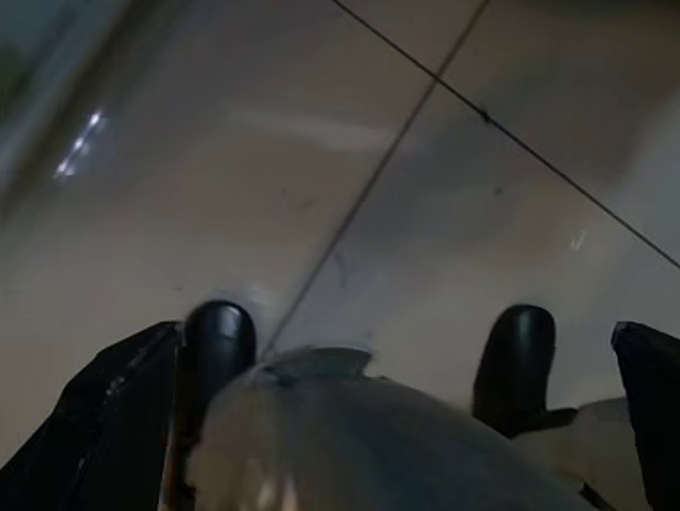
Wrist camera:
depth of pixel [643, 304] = 699 millimeters
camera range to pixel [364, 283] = 654 millimeters
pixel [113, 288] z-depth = 607 millimeters
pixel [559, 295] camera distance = 685 millimeters
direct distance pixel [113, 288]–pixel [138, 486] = 539 millimeters
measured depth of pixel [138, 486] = 93 millimeters
